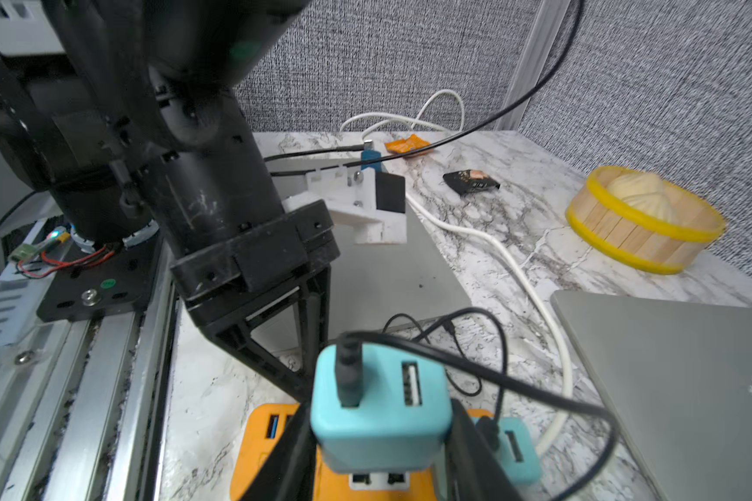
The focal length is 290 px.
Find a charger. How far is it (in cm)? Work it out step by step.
Position in the image: (381, 411)
Opposite edges: (311, 408), (450, 408)
Apparent span = 450 - 311 = 139 px
Actual span ≈ 4.0 cm
Distance from the camera = focal length * actual span / apparent span = 290 * 4.0 / 139 = 8.3 cm
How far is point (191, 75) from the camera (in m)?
0.097
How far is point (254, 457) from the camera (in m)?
0.161
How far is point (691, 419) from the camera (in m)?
0.238
